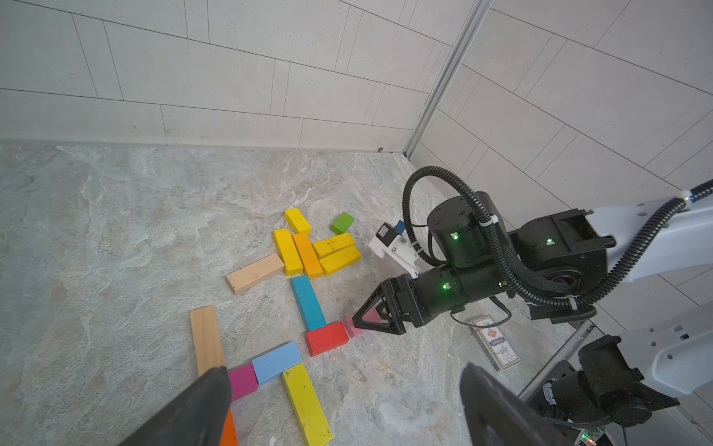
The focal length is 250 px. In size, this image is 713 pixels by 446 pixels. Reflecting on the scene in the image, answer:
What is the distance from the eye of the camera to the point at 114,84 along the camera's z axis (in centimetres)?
45.2

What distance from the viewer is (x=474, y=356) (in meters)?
0.45

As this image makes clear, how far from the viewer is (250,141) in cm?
65.1

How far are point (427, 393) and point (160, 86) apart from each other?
702mm

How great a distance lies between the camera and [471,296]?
0.30 metres

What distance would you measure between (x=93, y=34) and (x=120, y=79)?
6.5 centimetres

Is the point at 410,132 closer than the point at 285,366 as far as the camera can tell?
No

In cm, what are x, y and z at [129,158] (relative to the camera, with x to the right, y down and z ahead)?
(-41.0, -13.3, 46.9)

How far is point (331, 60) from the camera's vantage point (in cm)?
61.6

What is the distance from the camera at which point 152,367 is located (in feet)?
0.92

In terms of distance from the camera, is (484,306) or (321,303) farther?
(484,306)

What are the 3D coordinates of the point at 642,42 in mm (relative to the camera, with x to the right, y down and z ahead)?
(589, -358, 497)

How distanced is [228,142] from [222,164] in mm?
103

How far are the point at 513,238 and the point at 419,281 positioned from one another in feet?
0.39

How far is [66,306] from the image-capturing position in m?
0.29

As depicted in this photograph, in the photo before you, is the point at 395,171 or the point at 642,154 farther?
the point at 395,171

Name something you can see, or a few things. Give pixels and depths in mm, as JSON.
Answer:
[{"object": "magenta block", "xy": [242, 380], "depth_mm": 297}]

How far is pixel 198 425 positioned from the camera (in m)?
0.07
